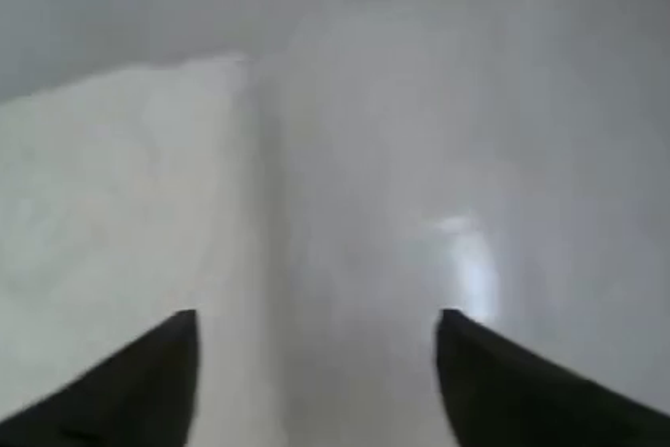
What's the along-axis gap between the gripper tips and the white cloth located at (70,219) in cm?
Looking down the gripper's axis, the fingertips are behind the white cloth by 18.8 cm.
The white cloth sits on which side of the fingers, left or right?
For alignment with the white cloth, the direction of travel is left.
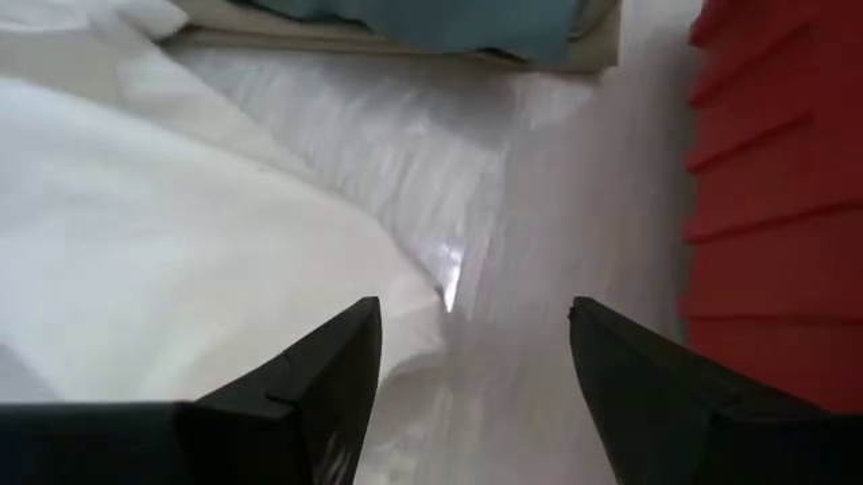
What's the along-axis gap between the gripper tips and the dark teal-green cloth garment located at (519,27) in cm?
Looking down the gripper's axis, the fingertips are behind the dark teal-green cloth garment by 9.1 cm.
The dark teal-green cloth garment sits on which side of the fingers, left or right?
For alignment with the dark teal-green cloth garment, the direction of travel is right.
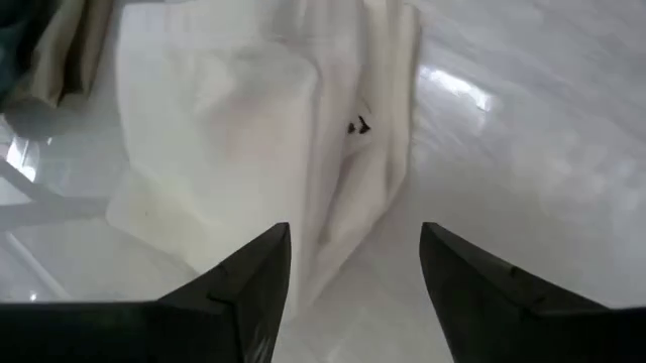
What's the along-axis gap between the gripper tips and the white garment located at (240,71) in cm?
Looking down the gripper's axis, the fingertips are behind the white garment by 5.5 cm.
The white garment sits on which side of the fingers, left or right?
For alignment with the white garment, the direction of travel is left.
